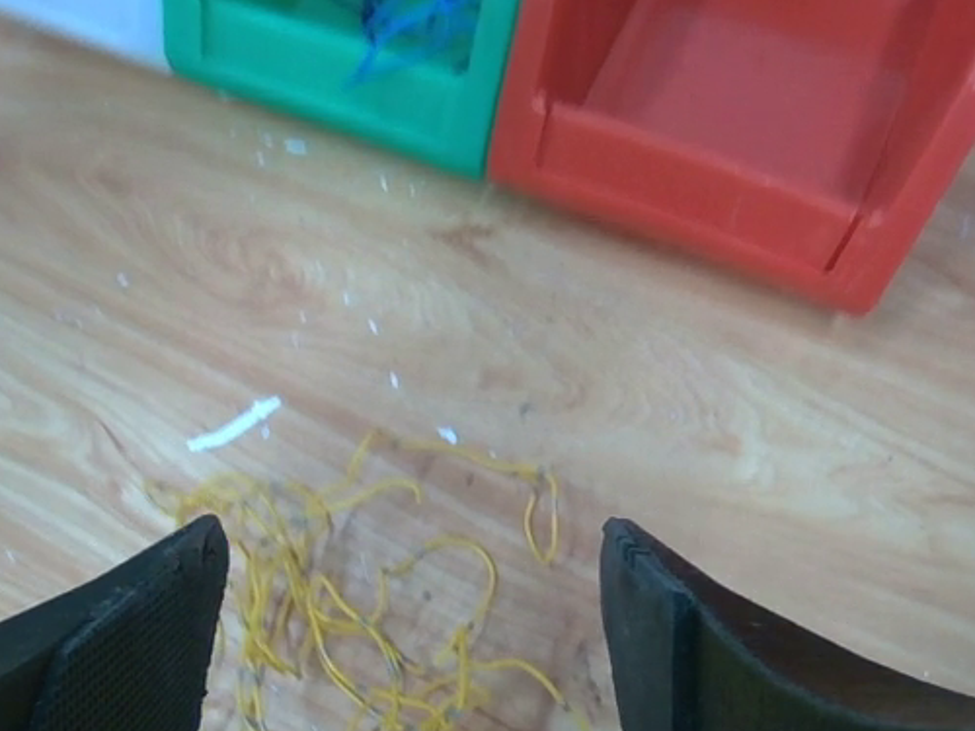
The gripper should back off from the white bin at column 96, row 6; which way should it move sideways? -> Right.
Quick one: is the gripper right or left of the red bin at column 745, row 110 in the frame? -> Left.
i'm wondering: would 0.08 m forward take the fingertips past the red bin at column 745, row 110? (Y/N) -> N.
